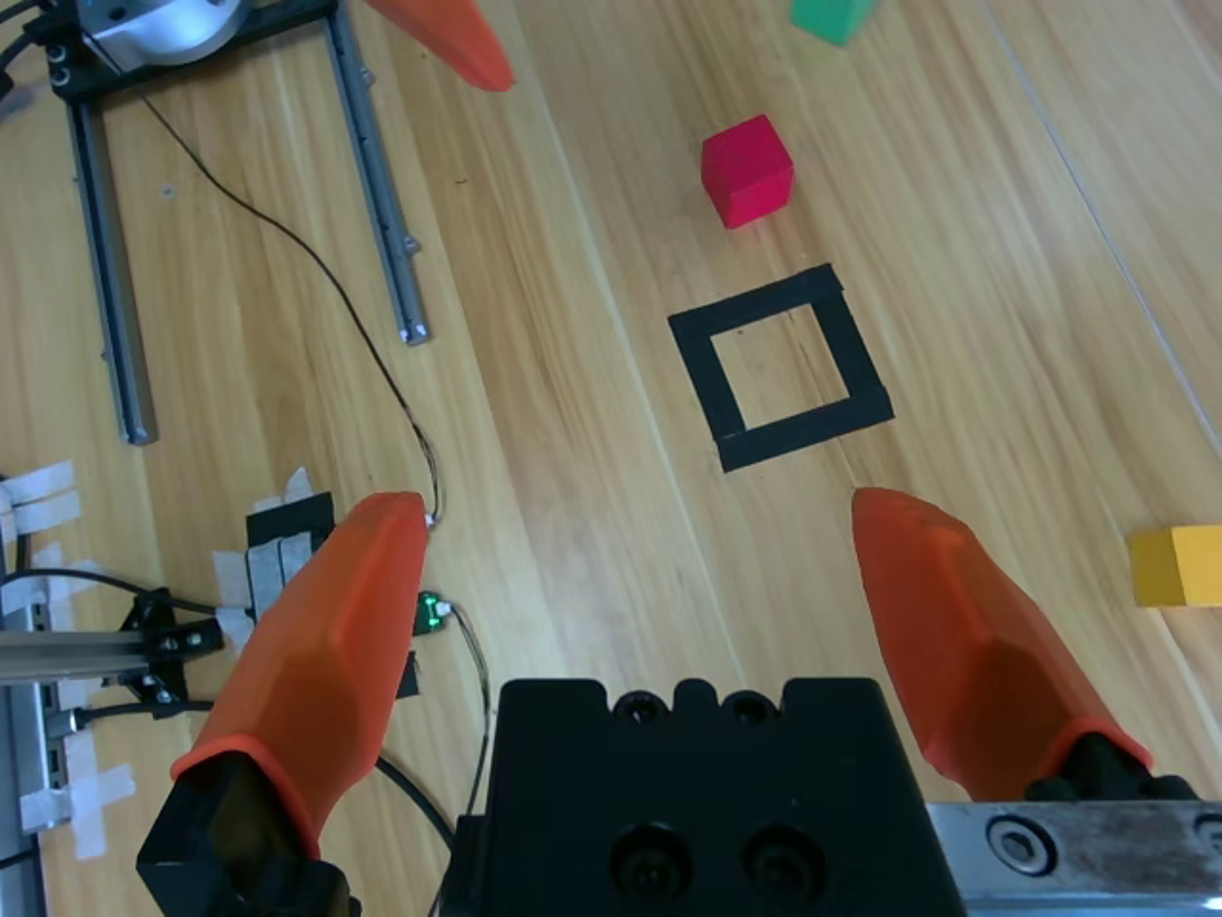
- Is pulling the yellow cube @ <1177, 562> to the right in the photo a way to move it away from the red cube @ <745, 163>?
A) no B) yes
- B
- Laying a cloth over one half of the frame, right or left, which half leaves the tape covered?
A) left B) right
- A
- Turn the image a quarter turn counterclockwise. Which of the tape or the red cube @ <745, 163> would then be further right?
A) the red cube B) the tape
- B
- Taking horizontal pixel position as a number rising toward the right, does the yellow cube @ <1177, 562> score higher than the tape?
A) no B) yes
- B
